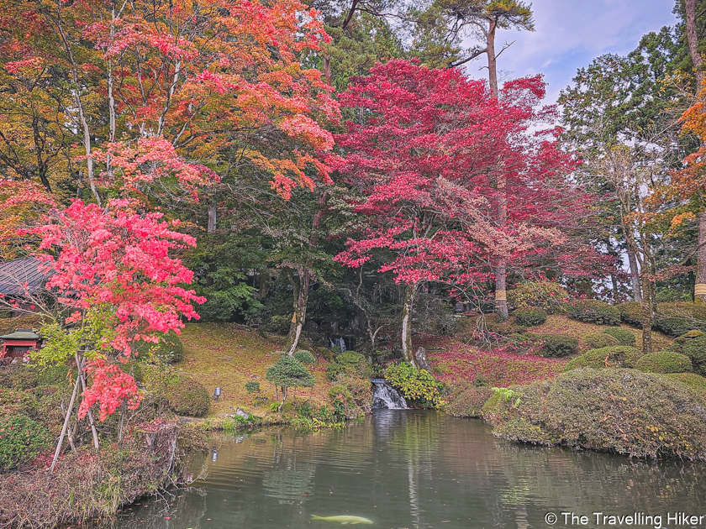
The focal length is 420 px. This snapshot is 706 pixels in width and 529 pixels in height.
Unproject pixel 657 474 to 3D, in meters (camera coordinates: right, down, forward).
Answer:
(4.91, 3.38, 6.81)

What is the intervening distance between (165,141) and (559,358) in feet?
48.1

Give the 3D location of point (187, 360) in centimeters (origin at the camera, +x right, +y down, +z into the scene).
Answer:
(-520, 303, 1330)

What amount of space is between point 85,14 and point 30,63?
5.51 ft

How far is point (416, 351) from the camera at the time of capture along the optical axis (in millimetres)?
16234

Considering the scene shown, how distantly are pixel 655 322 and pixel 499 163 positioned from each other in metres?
8.73

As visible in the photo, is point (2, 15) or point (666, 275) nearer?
point (2, 15)

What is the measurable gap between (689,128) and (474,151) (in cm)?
655

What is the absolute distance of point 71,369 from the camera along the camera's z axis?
627 centimetres

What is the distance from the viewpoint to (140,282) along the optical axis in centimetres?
572

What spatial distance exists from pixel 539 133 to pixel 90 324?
57.0ft

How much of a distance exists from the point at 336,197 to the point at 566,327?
11247 millimetres

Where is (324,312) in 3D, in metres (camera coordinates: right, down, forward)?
(-1.35, 2.32, 20.28)

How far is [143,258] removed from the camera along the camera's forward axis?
487 centimetres

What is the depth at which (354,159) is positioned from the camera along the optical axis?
46.8 feet

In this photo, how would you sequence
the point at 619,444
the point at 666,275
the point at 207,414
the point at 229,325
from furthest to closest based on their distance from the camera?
the point at 229,325
the point at 666,275
the point at 207,414
the point at 619,444

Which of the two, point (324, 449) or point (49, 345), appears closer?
point (49, 345)

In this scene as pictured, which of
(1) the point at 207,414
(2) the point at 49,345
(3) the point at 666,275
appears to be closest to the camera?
(2) the point at 49,345

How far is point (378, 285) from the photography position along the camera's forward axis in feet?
58.2

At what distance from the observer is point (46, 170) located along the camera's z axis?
11.0m

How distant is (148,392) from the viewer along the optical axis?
609 centimetres

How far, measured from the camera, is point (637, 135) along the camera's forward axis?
1902 centimetres

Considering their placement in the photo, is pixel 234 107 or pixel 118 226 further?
pixel 234 107
